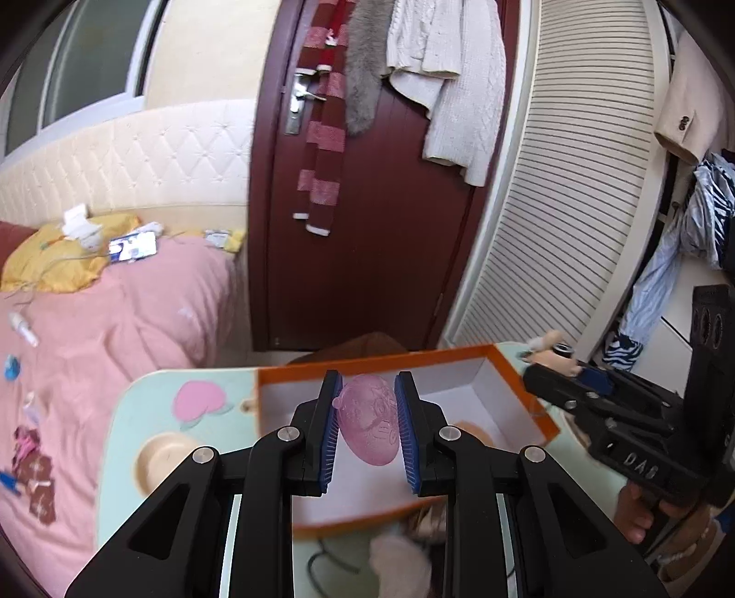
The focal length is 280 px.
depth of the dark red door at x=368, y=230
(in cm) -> Roughly 89.5 centimetres from the viewpoint.
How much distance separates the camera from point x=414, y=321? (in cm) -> It's roughly 113.5 centimetres from the lens.
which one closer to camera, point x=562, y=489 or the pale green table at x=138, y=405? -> I'd say point x=562, y=489.
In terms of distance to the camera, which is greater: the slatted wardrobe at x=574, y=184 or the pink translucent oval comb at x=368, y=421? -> The slatted wardrobe is more distant.
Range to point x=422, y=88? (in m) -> 0.624 metres from the camera.
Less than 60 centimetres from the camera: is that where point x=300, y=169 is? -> No.
